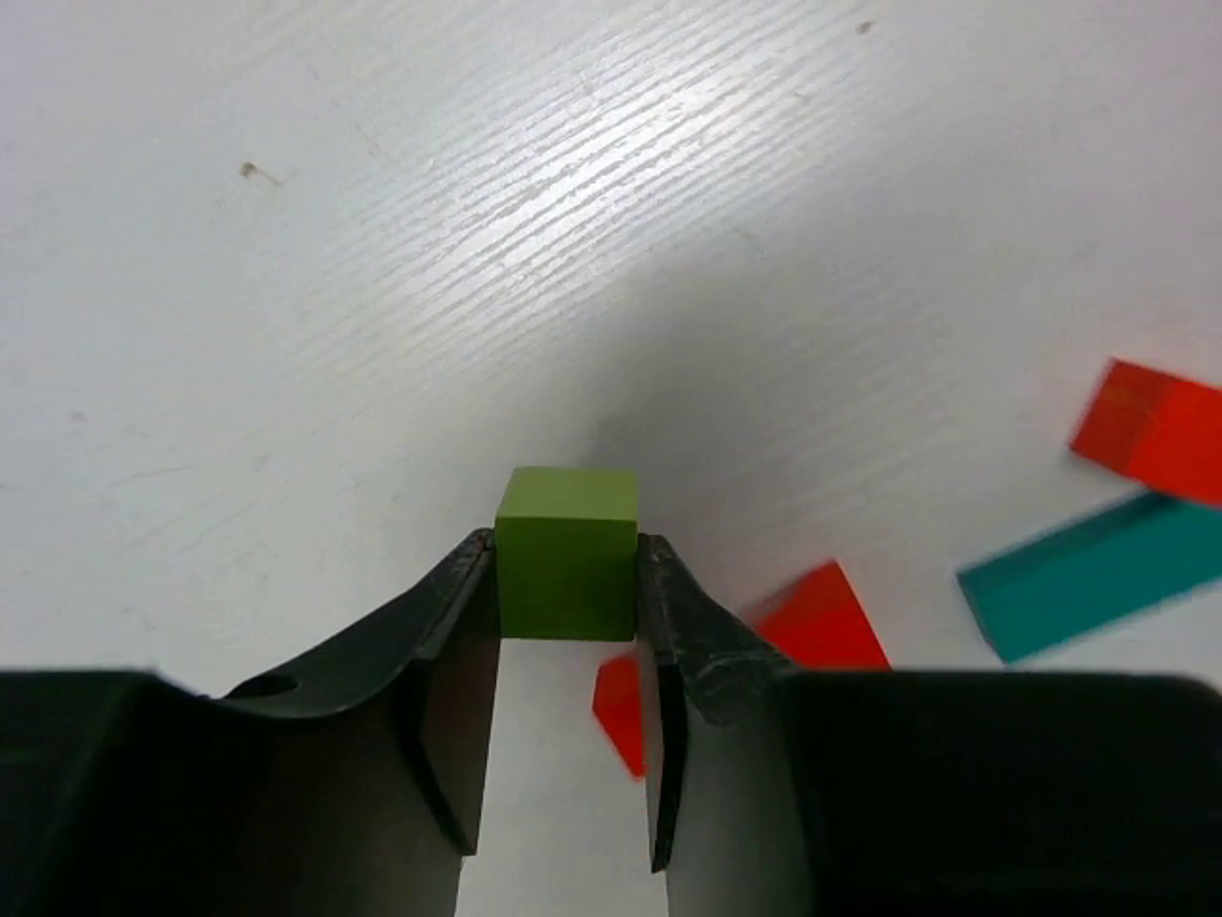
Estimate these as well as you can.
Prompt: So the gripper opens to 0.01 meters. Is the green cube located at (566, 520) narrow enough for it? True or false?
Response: False

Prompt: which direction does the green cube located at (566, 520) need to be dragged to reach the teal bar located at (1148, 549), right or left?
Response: Right

